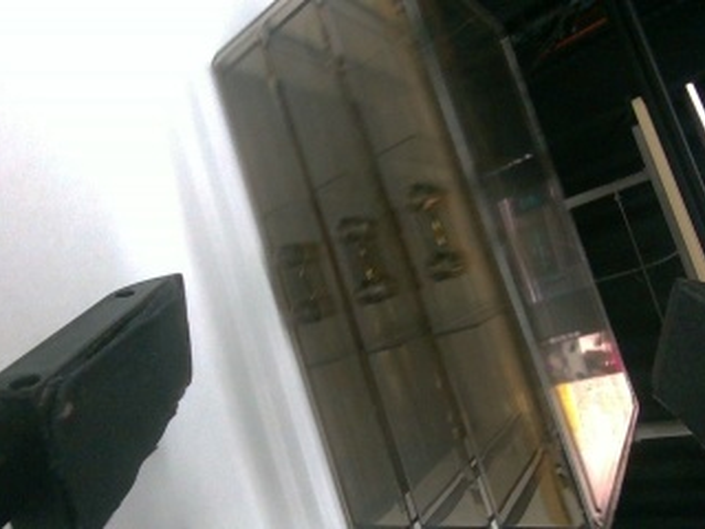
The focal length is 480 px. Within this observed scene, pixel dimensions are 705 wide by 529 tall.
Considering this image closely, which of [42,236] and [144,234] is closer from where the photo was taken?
[42,236]

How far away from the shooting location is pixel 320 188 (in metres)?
0.20

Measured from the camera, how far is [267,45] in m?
0.21

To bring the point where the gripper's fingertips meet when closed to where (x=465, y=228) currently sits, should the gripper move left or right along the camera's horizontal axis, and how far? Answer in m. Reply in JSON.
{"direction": "right", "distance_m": 0.026}

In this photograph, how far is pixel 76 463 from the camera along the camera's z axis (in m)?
0.06

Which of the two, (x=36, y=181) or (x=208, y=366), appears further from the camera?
(x=208, y=366)

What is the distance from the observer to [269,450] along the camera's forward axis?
19.4 cm

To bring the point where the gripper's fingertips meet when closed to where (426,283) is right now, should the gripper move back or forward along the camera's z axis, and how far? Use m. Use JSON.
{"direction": "forward", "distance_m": 0.065}

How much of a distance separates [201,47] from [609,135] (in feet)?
5.13

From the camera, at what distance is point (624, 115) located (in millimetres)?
1430

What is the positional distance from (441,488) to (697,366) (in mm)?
128

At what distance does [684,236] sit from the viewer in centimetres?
99.7

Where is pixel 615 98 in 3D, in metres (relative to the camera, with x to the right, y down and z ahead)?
(0.900, -0.569, 1.591)

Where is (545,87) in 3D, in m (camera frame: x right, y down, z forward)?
(0.711, -0.654, 1.730)

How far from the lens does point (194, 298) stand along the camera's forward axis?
0.19m

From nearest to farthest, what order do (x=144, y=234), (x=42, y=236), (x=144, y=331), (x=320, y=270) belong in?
1. (x=144, y=331)
2. (x=42, y=236)
3. (x=144, y=234)
4. (x=320, y=270)

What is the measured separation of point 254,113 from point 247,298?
0.08m

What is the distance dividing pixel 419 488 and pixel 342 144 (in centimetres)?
14.0

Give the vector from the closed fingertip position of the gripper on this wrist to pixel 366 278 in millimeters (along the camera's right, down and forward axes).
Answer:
(-7, -1, 80)

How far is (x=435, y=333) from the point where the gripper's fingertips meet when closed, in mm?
70

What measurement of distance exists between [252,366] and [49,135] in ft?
0.36

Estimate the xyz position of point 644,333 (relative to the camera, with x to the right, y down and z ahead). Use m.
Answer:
(0.965, 0.229, 1.537)

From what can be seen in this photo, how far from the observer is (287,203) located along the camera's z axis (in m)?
0.21

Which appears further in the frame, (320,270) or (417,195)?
(320,270)

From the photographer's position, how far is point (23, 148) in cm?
15.8

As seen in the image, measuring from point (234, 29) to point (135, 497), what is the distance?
8.70 inches

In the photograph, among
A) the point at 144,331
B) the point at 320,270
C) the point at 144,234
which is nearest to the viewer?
the point at 144,331
